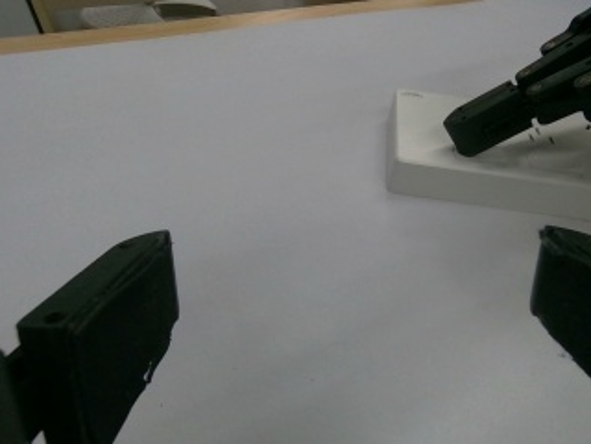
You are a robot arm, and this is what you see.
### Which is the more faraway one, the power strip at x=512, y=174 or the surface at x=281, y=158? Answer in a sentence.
When the power strip at x=512, y=174 and the surface at x=281, y=158 are compared by camera distance, the farther is the surface at x=281, y=158.

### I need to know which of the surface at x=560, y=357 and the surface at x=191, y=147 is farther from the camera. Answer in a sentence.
From the camera's viewpoint, the farther of the surface at x=560, y=357 and the surface at x=191, y=147 is the surface at x=191, y=147.

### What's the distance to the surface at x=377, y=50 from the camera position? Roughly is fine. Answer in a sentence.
The estimated depth of the surface at x=377, y=50 from the camera is 39 cm.

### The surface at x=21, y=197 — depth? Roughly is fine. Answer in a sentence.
Relative to the camera, the surface at x=21, y=197 sits at a depth of 23 cm.

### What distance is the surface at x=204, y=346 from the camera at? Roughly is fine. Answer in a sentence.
From the lens, the surface at x=204, y=346 is about 17 cm away.

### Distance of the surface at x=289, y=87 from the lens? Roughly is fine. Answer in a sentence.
The distance between the lens and the surface at x=289, y=87 is 33 cm.

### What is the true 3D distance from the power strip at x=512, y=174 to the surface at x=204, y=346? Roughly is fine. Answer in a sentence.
A string stretched from the power strip at x=512, y=174 to the surface at x=204, y=346 would measure 19 cm.

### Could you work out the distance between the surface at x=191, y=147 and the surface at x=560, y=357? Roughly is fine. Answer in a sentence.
Measured in 3D, the distance from the surface at x=191, y=147 to the surface at x=560, y=357 is 23 cm.

